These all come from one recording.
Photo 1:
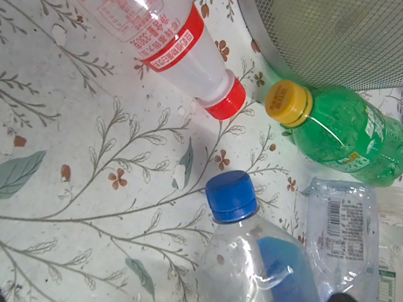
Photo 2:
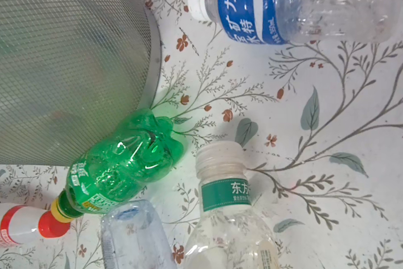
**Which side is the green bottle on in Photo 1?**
right

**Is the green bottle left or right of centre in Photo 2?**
left

